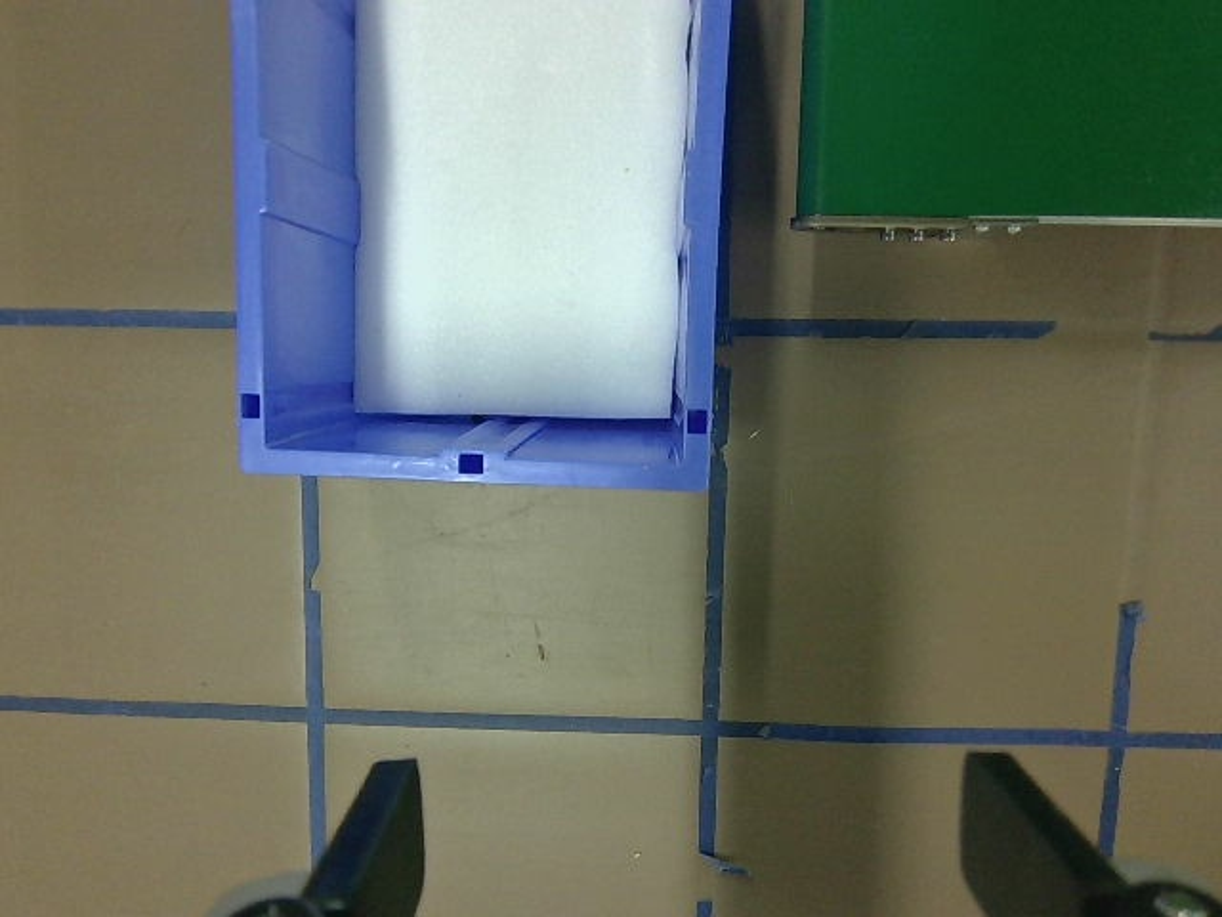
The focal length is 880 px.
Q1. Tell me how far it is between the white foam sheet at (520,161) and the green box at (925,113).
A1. 20.3 centimetres.

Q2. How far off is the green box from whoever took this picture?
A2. 41.5 centimetres.

